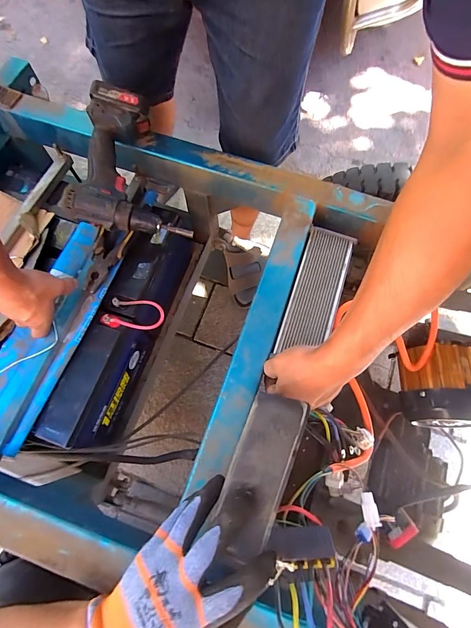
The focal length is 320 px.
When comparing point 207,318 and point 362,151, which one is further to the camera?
point 362,151

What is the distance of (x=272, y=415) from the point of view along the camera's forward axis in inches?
12.69

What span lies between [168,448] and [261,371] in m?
0.568

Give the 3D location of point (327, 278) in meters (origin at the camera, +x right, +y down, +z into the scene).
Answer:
(0.141, -0.056, 0.492)

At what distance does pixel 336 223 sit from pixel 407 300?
1.069 ft

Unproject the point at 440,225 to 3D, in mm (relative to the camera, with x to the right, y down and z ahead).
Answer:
(150, -65, 233)

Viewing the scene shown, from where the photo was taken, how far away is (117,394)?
59.9cm

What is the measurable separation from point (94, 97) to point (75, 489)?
617 millimetres

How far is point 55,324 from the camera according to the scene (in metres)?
0.515

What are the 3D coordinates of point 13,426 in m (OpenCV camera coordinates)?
(-0.331, 0.169, 0.475)

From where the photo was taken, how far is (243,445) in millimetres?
315

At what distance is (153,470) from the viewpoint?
0.885 metres

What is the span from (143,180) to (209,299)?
46.6 centimetres

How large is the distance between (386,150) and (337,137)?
19.6 centimetres

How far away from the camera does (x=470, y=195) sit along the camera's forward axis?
216 millimetres

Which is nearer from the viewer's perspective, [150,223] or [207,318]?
[150,223]

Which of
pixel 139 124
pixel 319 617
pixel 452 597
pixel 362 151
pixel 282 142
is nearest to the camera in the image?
pixel 319 617

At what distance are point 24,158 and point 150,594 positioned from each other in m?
0.852

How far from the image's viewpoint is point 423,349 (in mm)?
585

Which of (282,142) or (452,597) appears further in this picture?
(452,597)

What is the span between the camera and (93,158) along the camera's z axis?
52.0 centimetres

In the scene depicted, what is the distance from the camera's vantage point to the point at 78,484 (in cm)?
52.8

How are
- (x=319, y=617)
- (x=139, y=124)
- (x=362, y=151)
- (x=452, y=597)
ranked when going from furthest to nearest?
(x=362, y=151)
(x=452, y=597)
(x=139, y=124)
(x=319, y=617)
